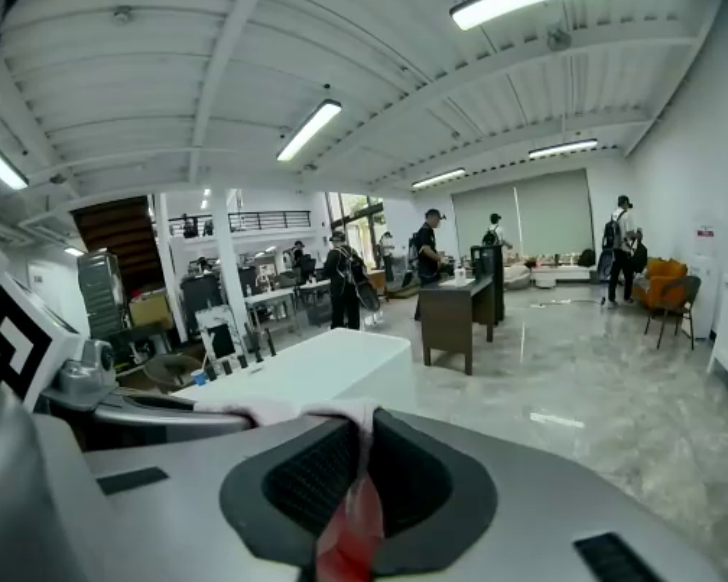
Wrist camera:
Question: Could you estimate how far the point at 305,152 is from the camera in m? A rough figure will do.
Answer: 3.1 m

Question: Find out if the point at 314,215 is farther than 10 m from the camera
Answer: no

Question: How far off is the point at 340,217 from whoever took this picture in m? A rough figure will do.
Answer: 5.0 m

Question: The point at 208,165 — depth in m? A rough figure will do.
Answer: 2.7 m

Question: How distant is the point at 461,223 from the point at 315,124 in m? A rough figure will do.
Answer: 4.0 m

